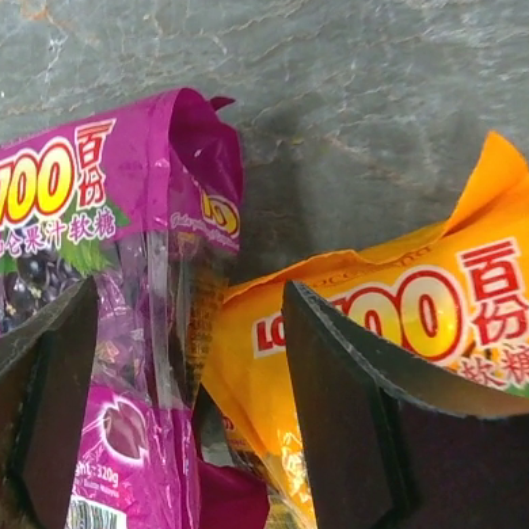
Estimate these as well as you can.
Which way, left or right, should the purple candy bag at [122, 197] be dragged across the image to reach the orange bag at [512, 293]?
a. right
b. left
a
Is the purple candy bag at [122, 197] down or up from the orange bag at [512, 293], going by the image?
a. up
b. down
a
